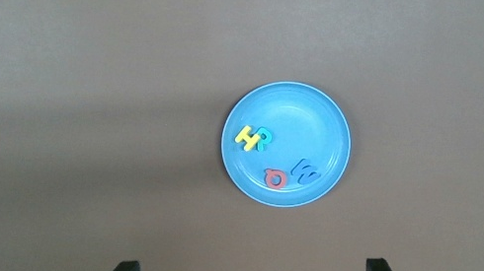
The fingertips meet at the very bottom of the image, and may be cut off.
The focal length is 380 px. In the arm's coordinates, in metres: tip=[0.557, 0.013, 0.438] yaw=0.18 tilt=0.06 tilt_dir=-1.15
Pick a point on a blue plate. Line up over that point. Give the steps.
Blue plate: pixel (284, 146)
Going straight down, the gripper lands at: (266, 115)
Error right in the image ≈ 0.029 m
Error up in the image ≈ -0.050 m
Image right, in the arm's axes = (cos(yaw), sin(yaw)) = (cos(0.18), sin(0.18)) = (0.984, 0.179)
Image up, in the arm's axes = (-sin(yaw), cos(yaw)) = (-0.179, 0.984)
Move = error right × image right + error up × image up = 0.029 × (0.984, 0.179) + (-0.050) × (-0.179, 0.984) = (0.037, -0.044) m
New position = tip + move = (0.557, 0.013) + (0.037, -0.044) = (0.594, -0.031) m
Distance to move = √(0.037² + (-0.044)²) = 0.057 m
Lined up before the move (within 0.02 m)? 0.057 ≥ 0.02, so no
